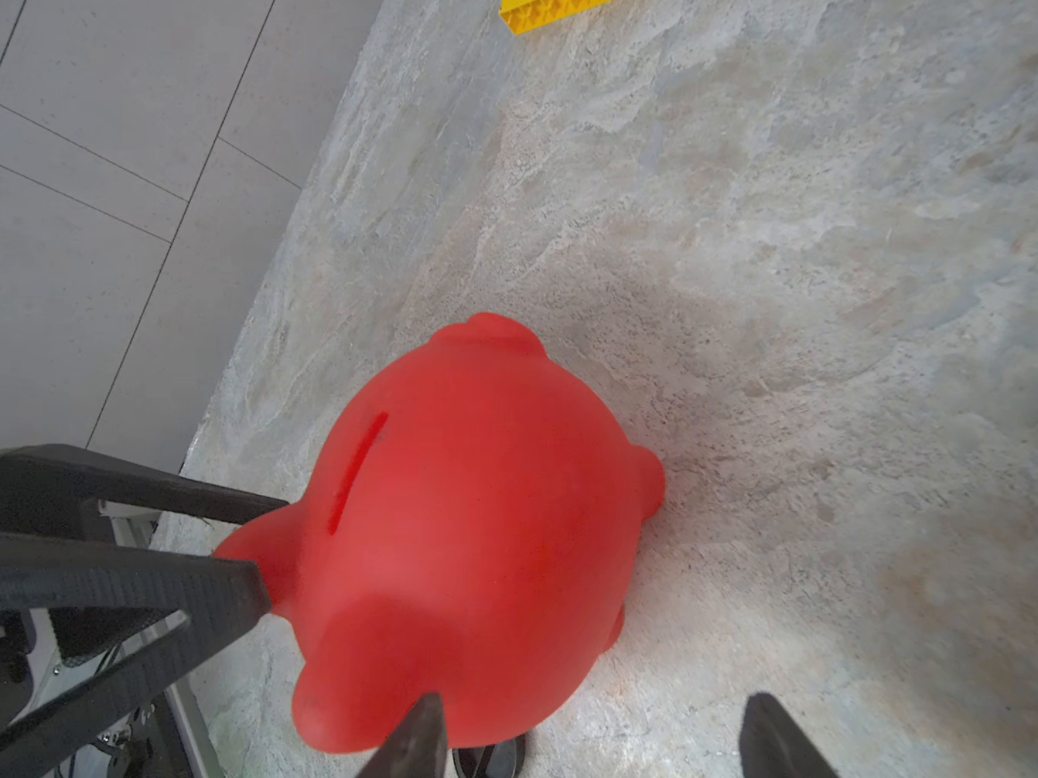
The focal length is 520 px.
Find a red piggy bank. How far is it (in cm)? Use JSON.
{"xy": [449, 557], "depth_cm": 12.0}
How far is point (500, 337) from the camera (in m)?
0.155
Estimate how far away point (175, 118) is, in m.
0.451
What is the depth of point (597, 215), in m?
0.253
